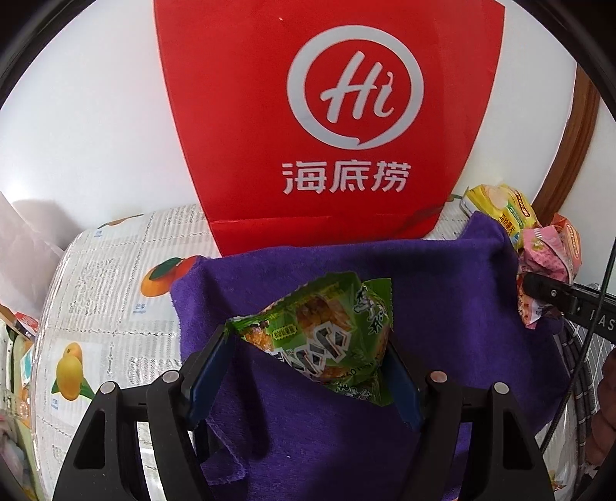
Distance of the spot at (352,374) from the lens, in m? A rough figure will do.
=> It's about 0.08 metres away.
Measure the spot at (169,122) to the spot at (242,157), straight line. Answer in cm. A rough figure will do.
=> That's roughly 15 centimetres.
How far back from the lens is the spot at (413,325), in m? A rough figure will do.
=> Roughly 0.18 metres from the viewpoint.
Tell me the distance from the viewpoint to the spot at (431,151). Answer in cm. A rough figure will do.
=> Its depth is about 14 centimetres.
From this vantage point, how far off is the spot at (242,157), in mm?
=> Close to 137 millimetres.
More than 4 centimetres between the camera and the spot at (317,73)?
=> Yes
